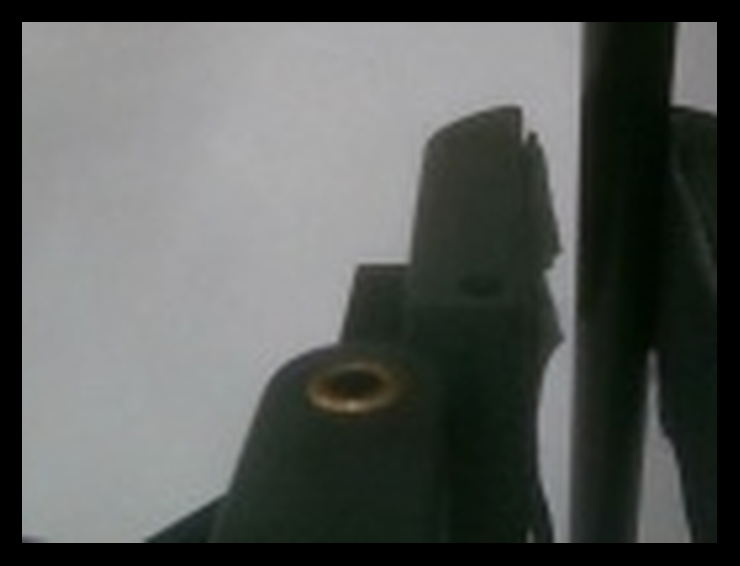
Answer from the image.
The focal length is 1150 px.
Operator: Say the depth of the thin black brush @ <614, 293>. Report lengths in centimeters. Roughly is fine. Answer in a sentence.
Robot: That's 9cm.
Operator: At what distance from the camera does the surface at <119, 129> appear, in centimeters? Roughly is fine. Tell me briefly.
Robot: 23cm, roughly.
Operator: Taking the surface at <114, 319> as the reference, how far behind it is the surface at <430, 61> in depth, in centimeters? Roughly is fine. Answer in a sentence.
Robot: It's 4cm deeper.
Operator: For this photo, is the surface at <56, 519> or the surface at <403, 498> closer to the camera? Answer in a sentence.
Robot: That's the surface at <403, 498>.
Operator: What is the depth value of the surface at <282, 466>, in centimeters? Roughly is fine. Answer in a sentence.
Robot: I'd say 6cm.
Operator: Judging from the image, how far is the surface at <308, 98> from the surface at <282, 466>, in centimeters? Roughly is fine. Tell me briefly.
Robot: Roughly 18cm.
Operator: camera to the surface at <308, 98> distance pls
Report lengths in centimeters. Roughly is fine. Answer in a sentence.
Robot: It's roughly 24cm from the lens.
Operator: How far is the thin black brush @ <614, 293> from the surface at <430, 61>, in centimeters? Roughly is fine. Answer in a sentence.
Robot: That's roughly 16cm.
